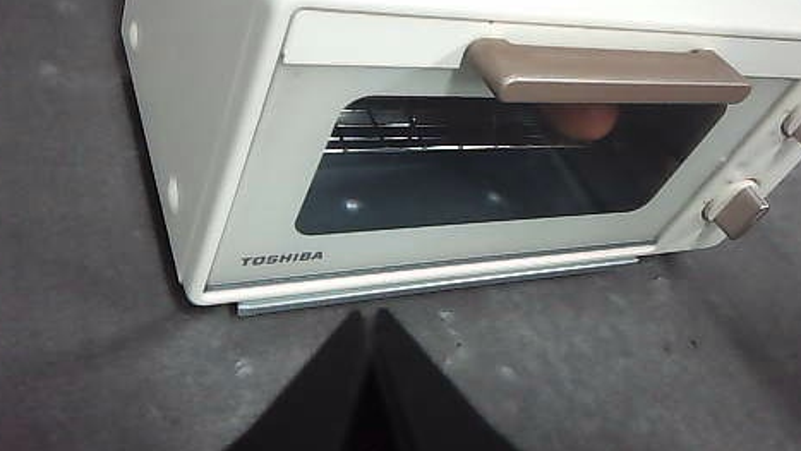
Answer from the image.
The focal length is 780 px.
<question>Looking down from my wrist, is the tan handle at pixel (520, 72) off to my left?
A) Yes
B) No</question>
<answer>B) No</answer>
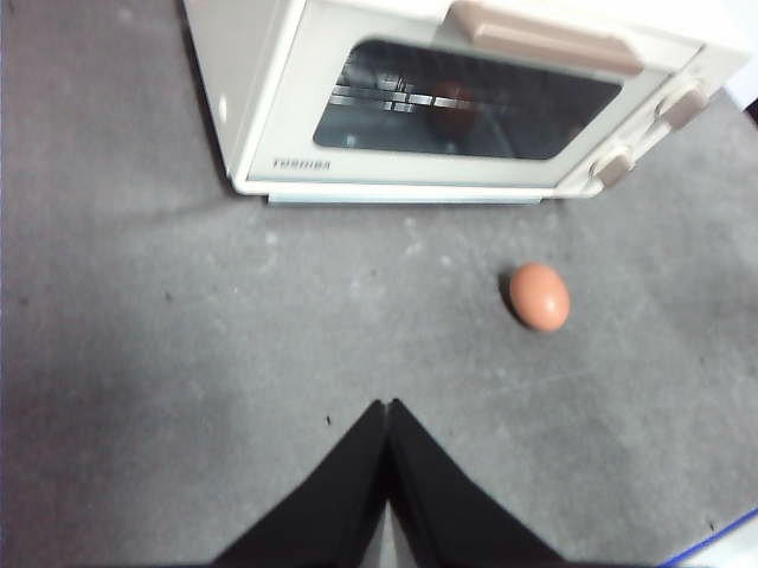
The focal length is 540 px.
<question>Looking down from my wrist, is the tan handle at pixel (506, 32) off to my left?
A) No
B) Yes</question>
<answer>A) No</answer>
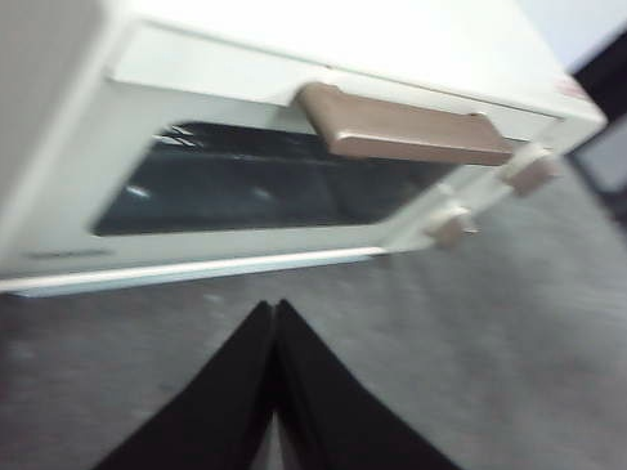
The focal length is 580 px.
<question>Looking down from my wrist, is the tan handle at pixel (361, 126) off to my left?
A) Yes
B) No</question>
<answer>B) No</answer>
